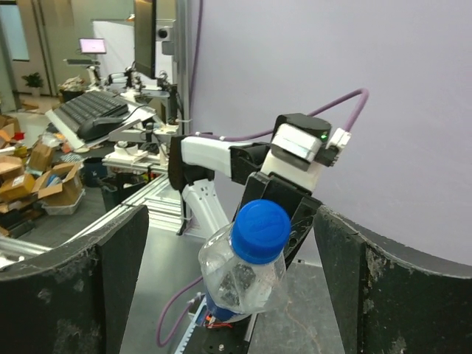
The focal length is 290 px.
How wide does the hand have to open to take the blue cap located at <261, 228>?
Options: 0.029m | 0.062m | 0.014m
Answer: 0.029m
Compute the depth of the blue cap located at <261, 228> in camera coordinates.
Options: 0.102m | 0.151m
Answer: 0.151m
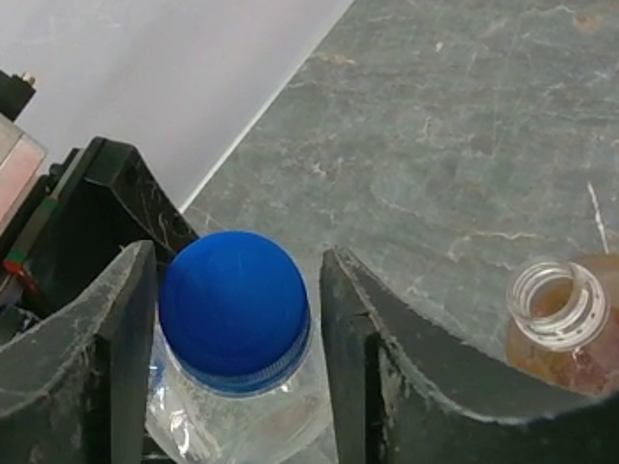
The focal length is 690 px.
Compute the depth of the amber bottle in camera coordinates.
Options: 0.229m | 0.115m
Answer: 0.229m
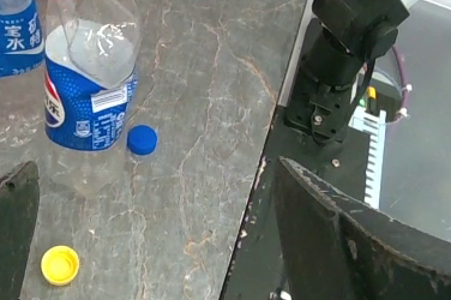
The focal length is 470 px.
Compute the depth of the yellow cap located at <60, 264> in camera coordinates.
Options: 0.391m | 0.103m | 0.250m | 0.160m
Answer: 0.391m
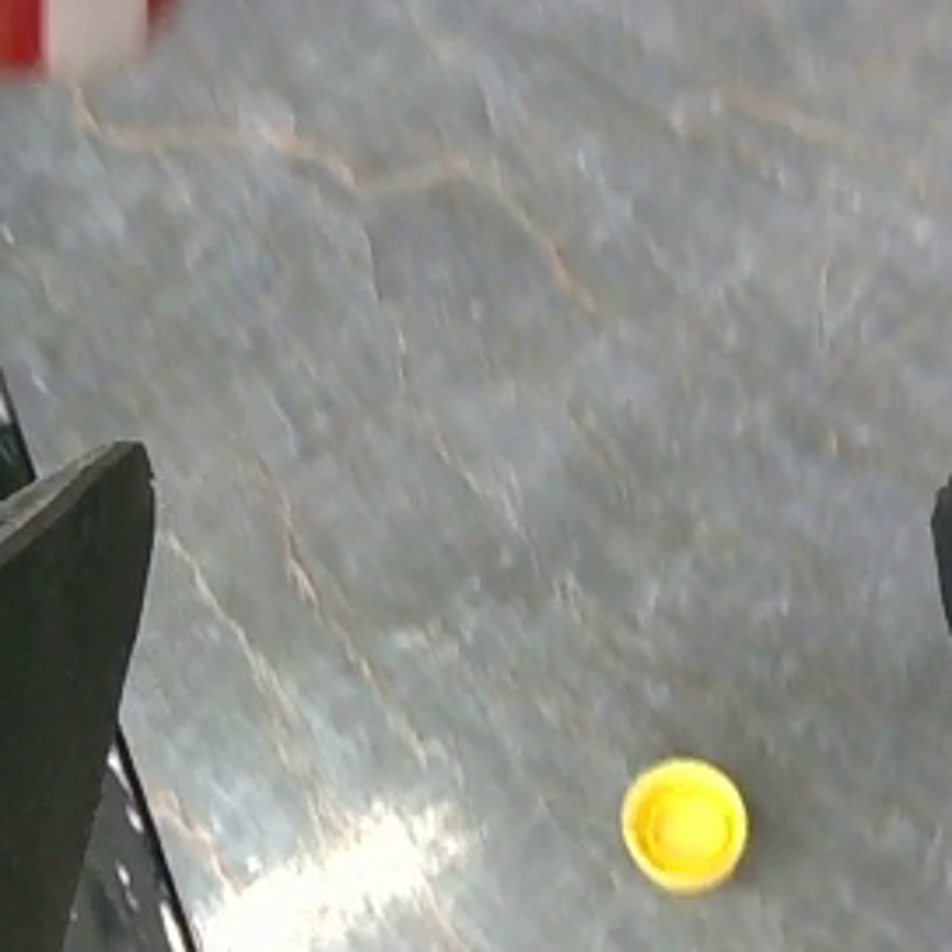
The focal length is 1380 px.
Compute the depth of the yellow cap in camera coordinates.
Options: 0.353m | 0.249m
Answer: 0.353m
